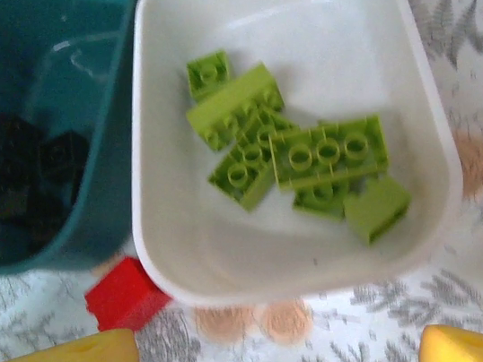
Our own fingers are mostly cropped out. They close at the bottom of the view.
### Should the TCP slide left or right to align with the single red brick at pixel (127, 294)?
Left, judging by the image.

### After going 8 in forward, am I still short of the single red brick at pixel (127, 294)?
No.

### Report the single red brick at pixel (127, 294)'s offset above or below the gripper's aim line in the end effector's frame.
Move 2.5 in down.

